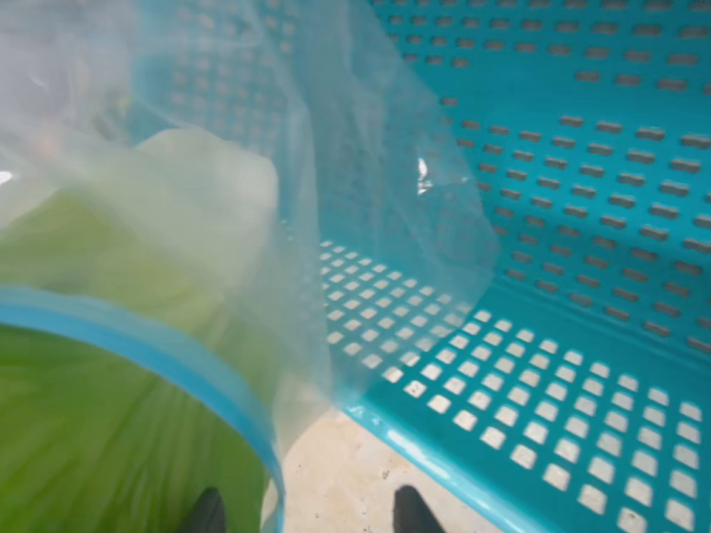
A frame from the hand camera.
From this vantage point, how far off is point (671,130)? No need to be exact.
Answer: 18 centimetres.
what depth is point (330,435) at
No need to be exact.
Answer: 32 centimetres.
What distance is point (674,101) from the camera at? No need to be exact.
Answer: 18 centimetres.
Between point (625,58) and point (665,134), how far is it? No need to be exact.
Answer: 3 centimetres.
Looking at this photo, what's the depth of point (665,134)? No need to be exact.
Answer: 18 centimetres.
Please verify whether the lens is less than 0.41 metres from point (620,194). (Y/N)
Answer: Y.
